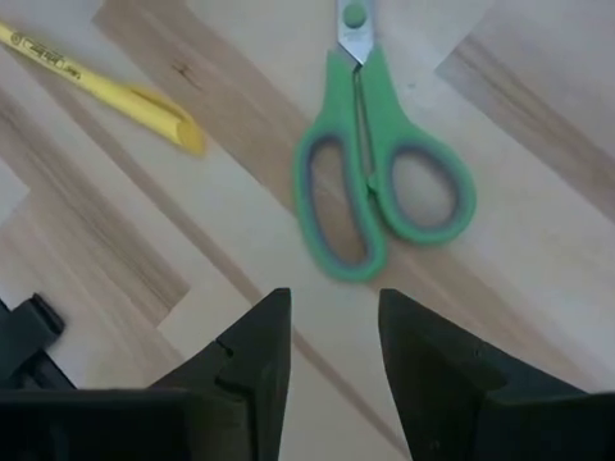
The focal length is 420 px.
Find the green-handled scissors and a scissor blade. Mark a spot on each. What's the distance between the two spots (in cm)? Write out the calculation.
Green-handled scissors: pixel (355, 81), depth ≈ 19.1 cm
Scissor blade: pixel (355, 26), depth ≈ 19.2 cm
Offset across the image ≈ 2.6 cm
Depth offset = 19.2 − 19.1 = 0.1 cm
Straight-line distance = √(offset across the image² + depth offset²) = √(2.6² + 0.1²) = 2.6 cm
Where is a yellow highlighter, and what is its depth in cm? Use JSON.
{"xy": [150, 109], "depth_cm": 20.1}
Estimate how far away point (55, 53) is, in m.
0.211
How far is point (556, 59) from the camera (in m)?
0.179
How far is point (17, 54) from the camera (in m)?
0.225
